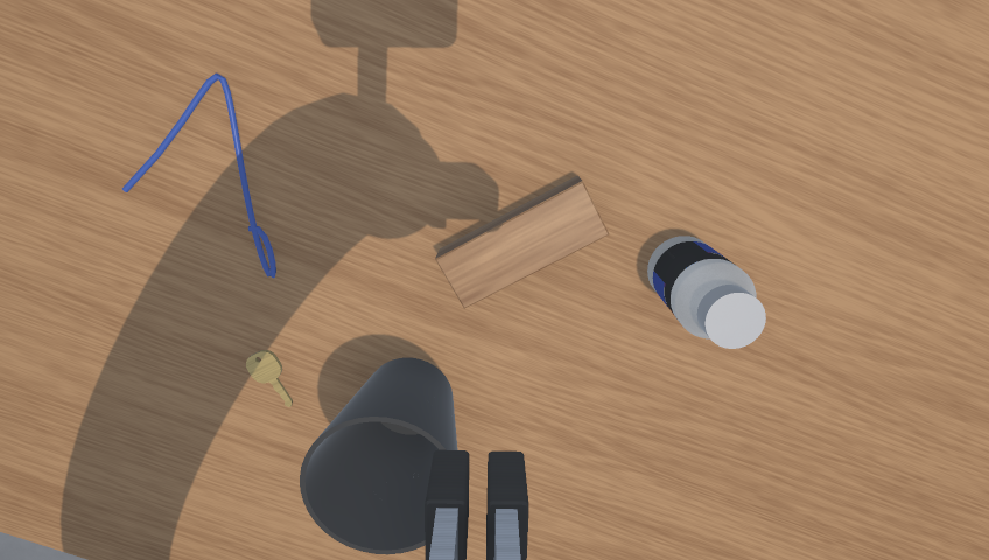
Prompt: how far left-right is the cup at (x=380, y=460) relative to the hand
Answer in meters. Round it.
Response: left by 0.07

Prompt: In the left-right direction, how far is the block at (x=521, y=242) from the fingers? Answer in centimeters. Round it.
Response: right by 2

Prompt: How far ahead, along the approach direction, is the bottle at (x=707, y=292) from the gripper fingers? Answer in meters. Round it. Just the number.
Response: 0.17

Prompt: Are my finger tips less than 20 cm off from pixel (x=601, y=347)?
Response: no

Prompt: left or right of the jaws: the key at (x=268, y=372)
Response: left

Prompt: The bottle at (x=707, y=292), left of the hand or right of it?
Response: right

